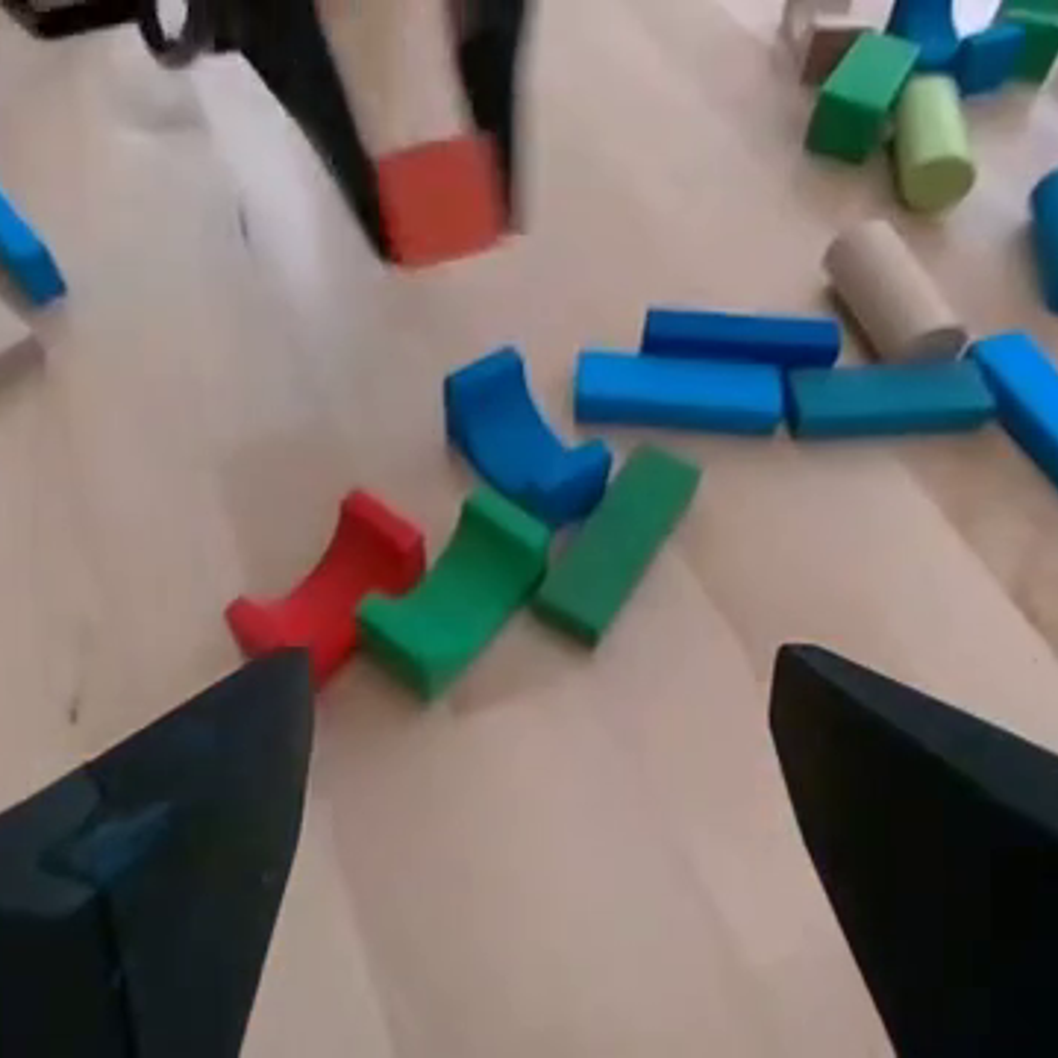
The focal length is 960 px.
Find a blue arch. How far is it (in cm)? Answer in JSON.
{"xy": [515, 448], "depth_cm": 34.3}
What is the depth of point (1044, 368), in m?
0.354
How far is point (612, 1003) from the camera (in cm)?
25.2
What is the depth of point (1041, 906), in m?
0.062
